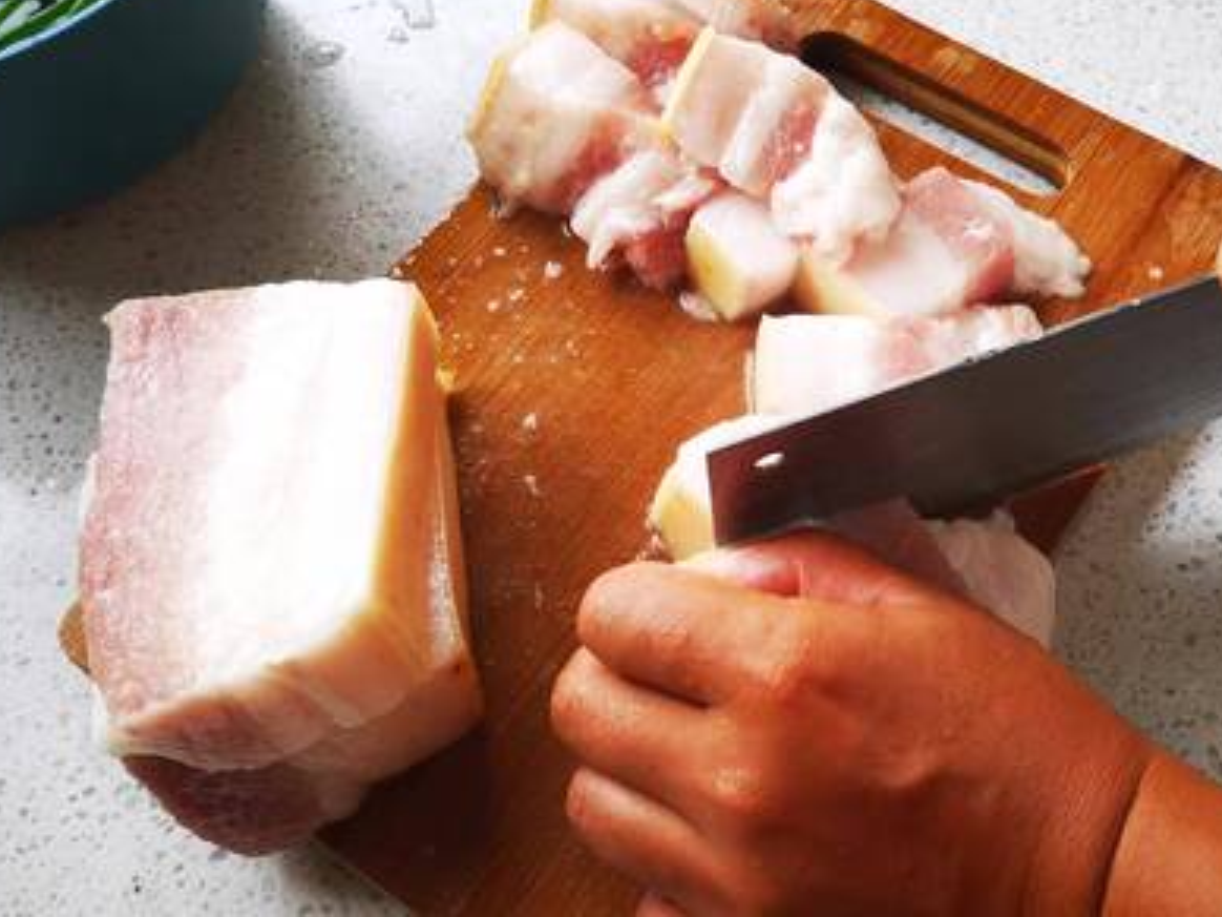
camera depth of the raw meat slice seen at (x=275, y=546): 61.3 cm
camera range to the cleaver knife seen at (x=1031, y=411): 62.2 cm
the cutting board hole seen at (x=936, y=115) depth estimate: 77.3 cm
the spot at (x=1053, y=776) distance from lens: 57.6 cm
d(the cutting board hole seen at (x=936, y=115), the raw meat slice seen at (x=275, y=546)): 27.2 cm
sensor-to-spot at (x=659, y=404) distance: 69.9 cm
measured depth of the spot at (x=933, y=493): 64.0 cm
